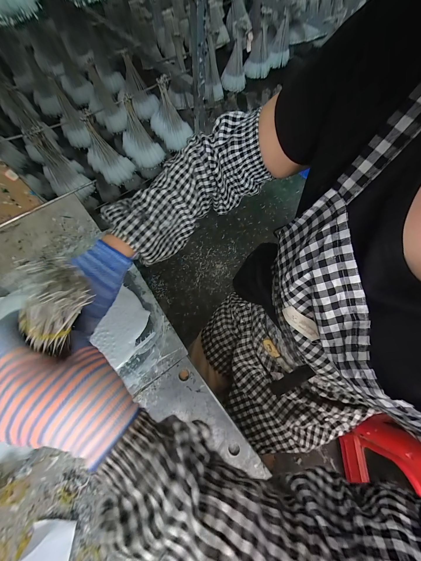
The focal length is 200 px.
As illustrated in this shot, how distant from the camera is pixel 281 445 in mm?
425

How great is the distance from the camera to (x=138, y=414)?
0.18 meters

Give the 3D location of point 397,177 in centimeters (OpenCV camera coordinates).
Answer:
(15.4, -8.5, 16.8)

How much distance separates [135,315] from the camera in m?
0.41

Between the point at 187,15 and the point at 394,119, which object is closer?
the point at 394,119

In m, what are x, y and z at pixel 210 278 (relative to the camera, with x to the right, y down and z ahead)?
(-0.001, -0.014, 1.188)

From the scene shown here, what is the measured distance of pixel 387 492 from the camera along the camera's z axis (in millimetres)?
166

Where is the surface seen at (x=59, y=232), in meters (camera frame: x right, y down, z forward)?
(-0.357, -0.113, 0.483)

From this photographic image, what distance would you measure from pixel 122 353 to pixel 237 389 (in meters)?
0.27

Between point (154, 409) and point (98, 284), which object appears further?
point (154, 409)

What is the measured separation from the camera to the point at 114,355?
1.242 ft

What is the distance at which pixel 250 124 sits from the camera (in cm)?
26.8

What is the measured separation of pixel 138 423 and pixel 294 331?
235 mm

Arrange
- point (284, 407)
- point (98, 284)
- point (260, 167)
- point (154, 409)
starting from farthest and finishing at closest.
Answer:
point (284, 407)
point (154, 409)
point (260, 167)
point (98, 284)

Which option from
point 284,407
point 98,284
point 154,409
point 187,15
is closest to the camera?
point 98,284

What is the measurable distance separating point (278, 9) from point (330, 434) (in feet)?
5.04

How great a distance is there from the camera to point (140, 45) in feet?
2.34

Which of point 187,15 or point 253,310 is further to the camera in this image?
point 187,15

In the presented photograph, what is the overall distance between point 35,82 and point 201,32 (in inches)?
26.18

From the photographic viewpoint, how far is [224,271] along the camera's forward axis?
1206 millimetres

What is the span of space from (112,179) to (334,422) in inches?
36.73

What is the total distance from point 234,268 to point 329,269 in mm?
1000

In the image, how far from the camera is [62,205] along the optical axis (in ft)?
1.65
